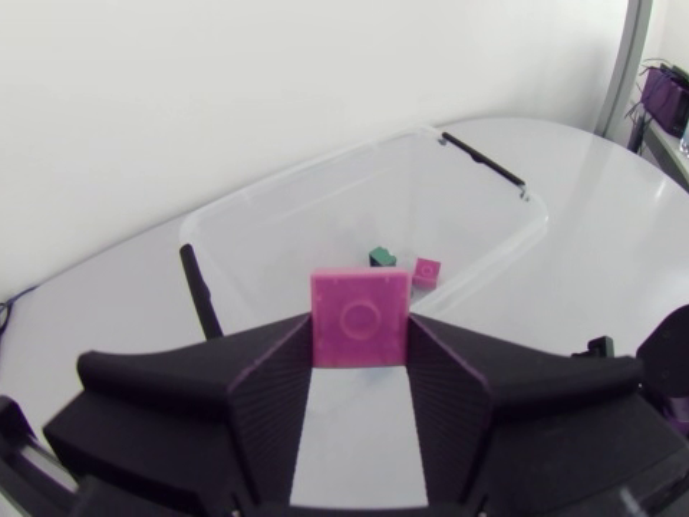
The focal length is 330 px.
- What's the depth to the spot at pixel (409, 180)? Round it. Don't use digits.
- fifteen inches
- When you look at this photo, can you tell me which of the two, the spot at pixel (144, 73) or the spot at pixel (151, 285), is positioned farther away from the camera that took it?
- the spot at pixel (151, 285)
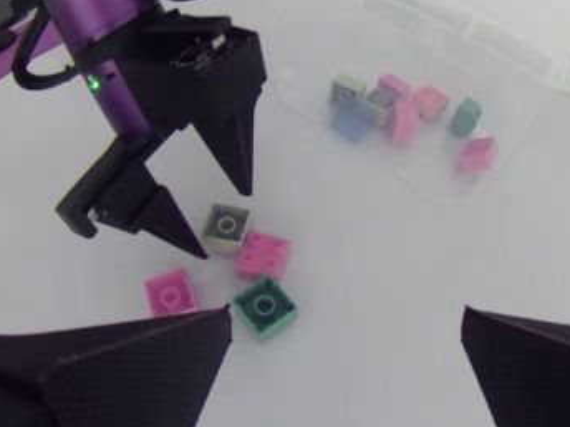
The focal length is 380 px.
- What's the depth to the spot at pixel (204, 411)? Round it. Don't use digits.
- eight inches
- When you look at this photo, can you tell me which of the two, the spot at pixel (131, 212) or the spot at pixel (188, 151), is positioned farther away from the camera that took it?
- the spot at pixel (188, 151)
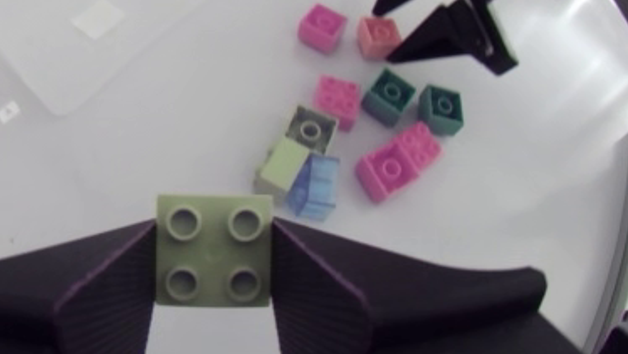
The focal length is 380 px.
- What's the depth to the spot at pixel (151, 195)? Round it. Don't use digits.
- nine inches
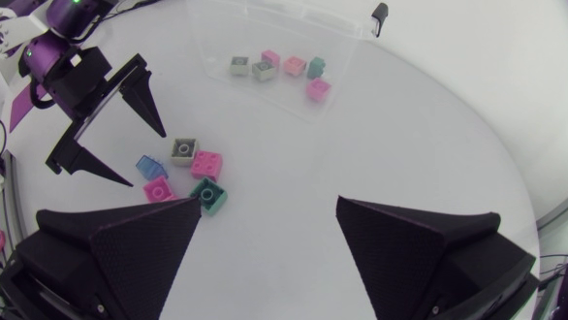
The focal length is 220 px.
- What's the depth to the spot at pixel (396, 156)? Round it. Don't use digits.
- thirteen inches
